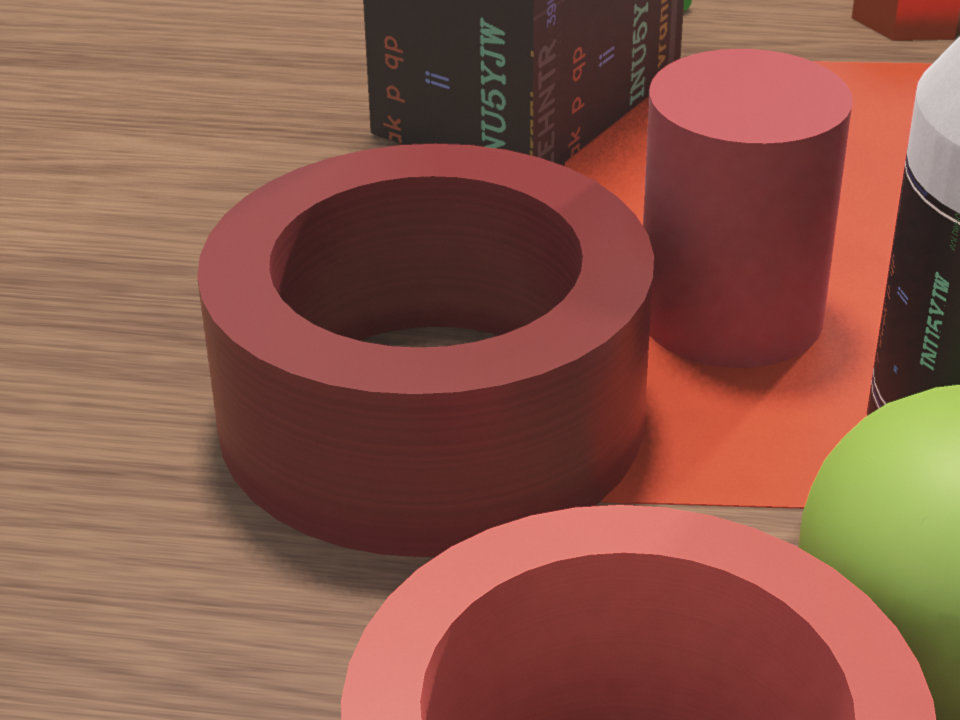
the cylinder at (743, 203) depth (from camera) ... 430 mm.
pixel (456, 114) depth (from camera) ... 538 mm.
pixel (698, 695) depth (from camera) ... 351 mm.
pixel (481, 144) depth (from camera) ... 538 mm.
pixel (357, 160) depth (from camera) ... 455 mm.
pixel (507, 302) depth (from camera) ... 465 mm.
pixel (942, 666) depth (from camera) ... 328 mm.
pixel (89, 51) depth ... 618 mm.
